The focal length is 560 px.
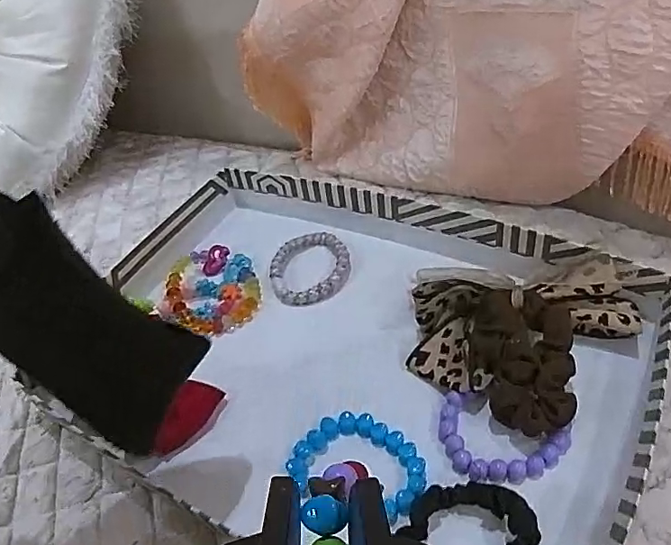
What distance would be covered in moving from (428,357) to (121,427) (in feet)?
0.543

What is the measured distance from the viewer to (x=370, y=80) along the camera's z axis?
0.411 meters

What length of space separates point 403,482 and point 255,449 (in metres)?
0.078

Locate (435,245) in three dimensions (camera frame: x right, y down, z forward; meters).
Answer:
(0.065, -0.018, 0.358)

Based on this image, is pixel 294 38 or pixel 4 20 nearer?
pixel 294 38

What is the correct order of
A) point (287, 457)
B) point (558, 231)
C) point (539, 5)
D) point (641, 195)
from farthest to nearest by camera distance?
1. point (558, 231)
2. point (641, 195)
3. point (539, 5)
4. point (287, 457)

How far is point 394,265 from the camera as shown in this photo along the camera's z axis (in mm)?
361

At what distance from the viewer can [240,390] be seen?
0.996 ft

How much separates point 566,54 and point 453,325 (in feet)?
0.605

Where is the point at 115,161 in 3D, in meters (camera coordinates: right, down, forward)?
(-0.241, -0.129, 0.577)

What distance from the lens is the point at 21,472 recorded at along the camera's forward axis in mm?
284

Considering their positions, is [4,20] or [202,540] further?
[4,20]

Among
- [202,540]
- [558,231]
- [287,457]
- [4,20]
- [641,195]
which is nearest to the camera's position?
[202,540]

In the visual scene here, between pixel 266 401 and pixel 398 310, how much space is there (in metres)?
0.096

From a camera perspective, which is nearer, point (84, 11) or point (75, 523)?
point (75, 523)

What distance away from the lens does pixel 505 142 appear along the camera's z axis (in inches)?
14.27

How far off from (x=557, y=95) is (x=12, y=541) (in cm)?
42.3

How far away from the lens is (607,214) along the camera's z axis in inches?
14.40

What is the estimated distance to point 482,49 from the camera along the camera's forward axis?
1.151ft

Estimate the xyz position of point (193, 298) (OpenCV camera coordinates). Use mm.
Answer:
(-94, 16, 361)

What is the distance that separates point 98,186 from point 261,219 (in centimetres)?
22.5

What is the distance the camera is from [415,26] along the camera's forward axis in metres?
0.379

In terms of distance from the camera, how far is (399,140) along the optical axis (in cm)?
42.5
